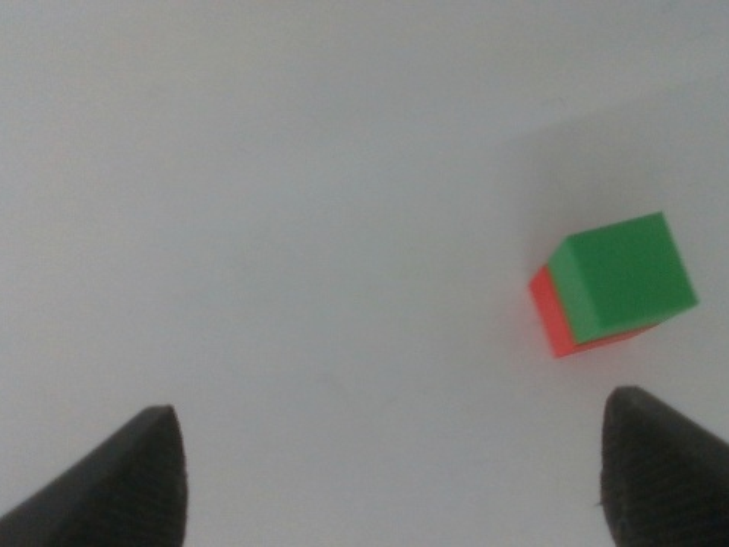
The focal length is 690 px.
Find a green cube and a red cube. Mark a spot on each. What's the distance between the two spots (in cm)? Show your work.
Green cube: at (628, 274), depth ≈ 31.3 cm
Red cube: at (547, 310), depth ≈ 39.6 cm
Difference across the image ≈ 2.7 cm
Depth difference = 39.6 − 31.3 = 8.3 cm
Total distance = √(difference across the image² + depth difference²) = √(2.7² + 8.3²) = 8.7 cm
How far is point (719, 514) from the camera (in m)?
0.082
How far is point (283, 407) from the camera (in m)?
0.411
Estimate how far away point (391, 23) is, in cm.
47.1
